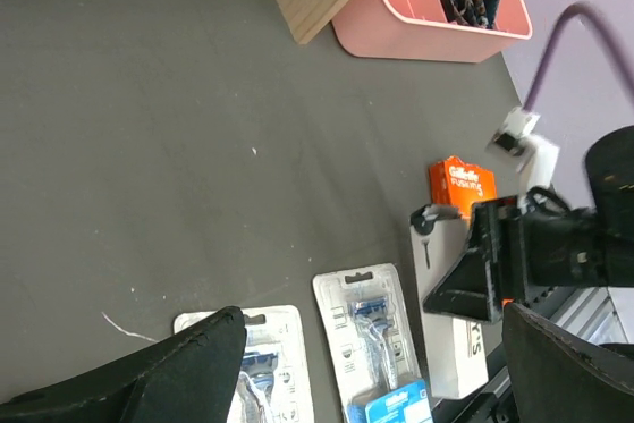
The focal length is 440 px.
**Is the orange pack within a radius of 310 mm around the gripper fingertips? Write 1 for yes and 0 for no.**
0

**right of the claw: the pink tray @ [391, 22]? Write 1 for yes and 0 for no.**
1

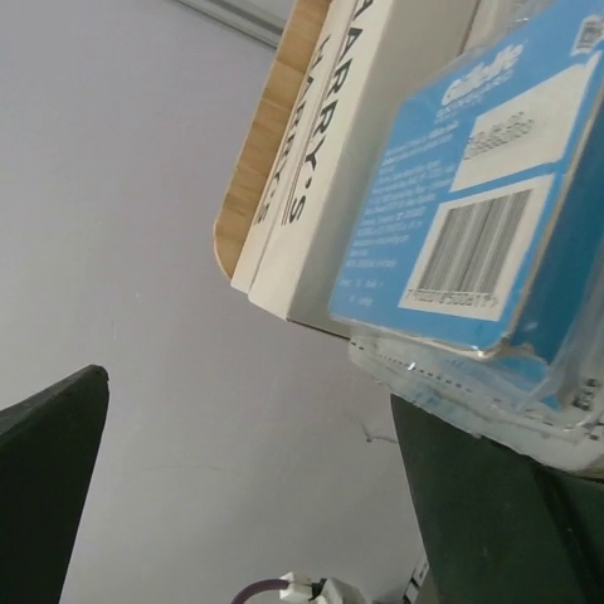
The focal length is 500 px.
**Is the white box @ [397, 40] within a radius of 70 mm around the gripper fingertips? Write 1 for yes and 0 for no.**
0

